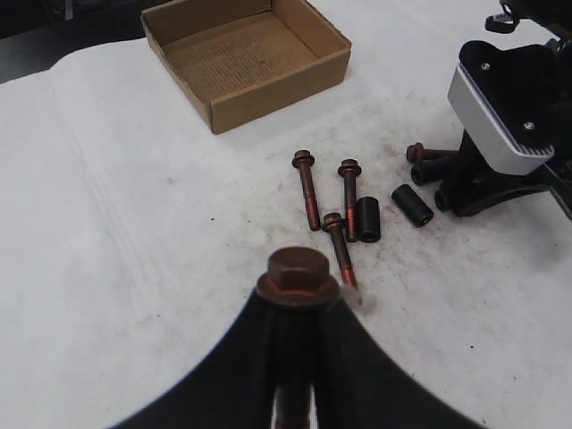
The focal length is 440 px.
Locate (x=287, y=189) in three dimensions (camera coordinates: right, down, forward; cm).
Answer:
(0.0, -0.6, 37.8)

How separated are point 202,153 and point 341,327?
32.3 centimetres

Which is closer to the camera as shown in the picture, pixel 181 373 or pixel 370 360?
pixel 370 360

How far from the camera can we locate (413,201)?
0.358 meters

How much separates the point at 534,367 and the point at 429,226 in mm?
121

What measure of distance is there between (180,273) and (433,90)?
0.310m

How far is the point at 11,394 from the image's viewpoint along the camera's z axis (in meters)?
0.278

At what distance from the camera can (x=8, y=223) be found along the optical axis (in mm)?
347

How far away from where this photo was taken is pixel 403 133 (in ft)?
1.380

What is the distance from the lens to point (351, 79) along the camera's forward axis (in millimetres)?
462

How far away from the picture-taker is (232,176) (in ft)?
1.255

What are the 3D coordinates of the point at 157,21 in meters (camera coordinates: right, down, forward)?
(-0.134, -0.181, 0.460)

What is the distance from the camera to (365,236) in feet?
1.144

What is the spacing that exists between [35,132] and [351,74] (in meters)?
0.310

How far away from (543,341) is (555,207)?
12.2cm

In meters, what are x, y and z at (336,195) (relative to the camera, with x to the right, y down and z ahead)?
(0.042, 0.000, 0.376)

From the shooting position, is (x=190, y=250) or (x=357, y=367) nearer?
(x=357, y=367)

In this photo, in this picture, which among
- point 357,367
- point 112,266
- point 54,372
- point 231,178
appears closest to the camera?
point 357,367

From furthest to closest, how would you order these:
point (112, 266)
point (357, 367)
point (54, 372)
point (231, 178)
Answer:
point (231, 178), point (112, 266), point (54, 372), point (357, 367)

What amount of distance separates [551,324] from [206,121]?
32.2cm

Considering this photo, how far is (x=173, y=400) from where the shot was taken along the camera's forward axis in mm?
67

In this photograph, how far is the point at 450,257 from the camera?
34.6 cm

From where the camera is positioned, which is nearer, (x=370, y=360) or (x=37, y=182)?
(x=370, y=360)
